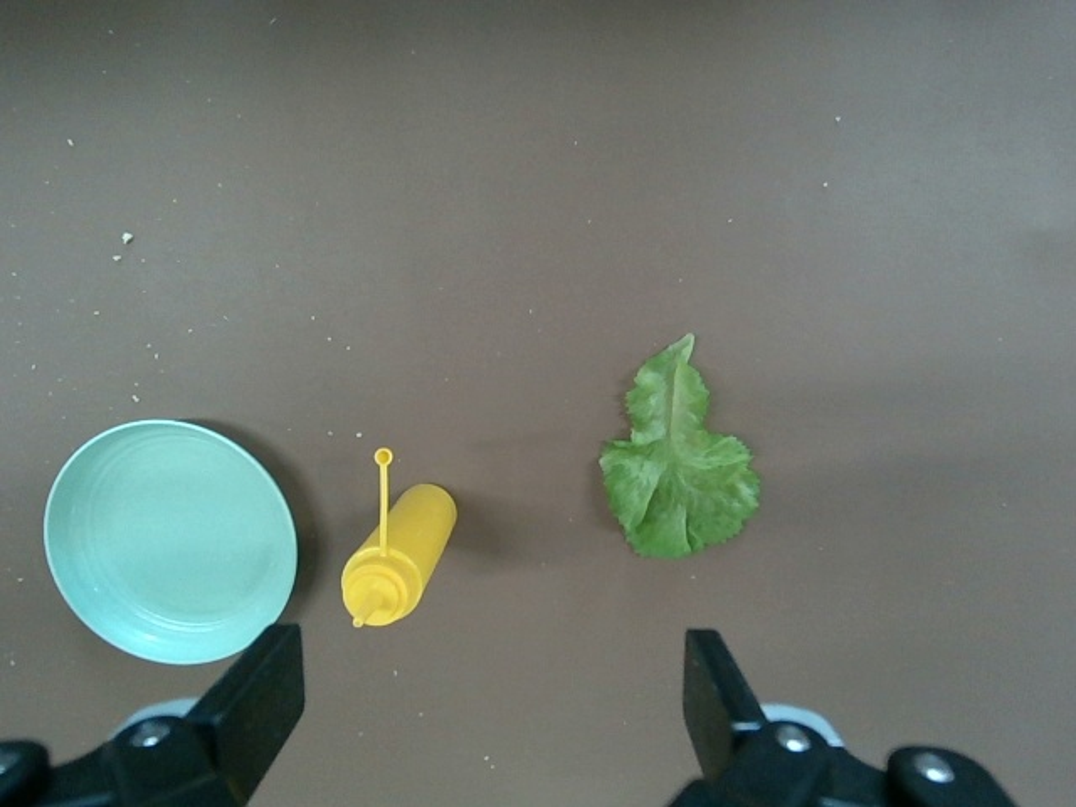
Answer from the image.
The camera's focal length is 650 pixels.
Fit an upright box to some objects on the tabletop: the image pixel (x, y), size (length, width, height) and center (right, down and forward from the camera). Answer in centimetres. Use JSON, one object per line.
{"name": "yellow squeeze bottle", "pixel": [385, 579], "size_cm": [7.6, 4.2, 16.3], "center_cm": [-9.8, 8.0, 43.3]}
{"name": "green lettuce leaf", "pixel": [676, 486], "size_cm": [15.2, 10.9, 1.8], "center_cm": [10.0, 4.3, 49.5]}

